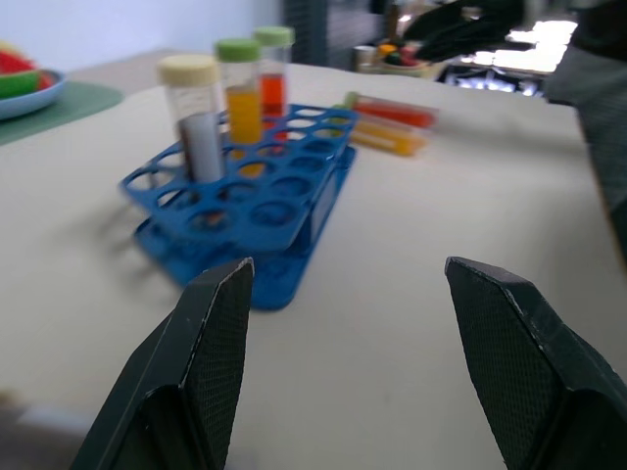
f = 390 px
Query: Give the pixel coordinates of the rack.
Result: (246,210)
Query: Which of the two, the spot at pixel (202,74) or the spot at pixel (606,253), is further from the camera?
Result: the spot at pixel (606,253)
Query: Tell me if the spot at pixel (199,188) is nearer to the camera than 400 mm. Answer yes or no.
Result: yes
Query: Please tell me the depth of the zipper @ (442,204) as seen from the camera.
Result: zipper not found
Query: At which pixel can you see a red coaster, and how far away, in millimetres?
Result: not found
